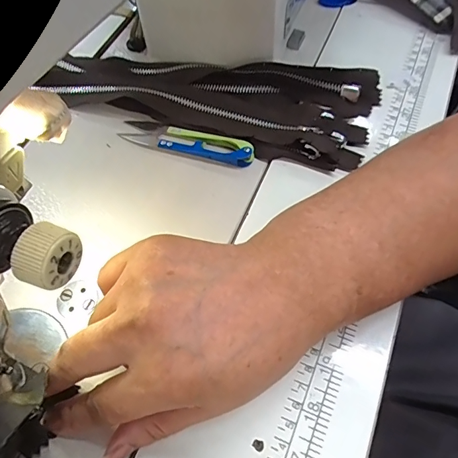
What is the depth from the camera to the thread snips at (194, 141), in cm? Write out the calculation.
Opposite edges: (120, 133), (252, 162)
Actual span across the view ≈ 9.9 cm
Span in pixels = √((252 - 120)² + (162 - 133)²) = 135 px
Focal length ≈ 420 px
Distance from the camera = focal length × actual span / span in pixels = 420 × 9.9 / 135 = 30.8 cm
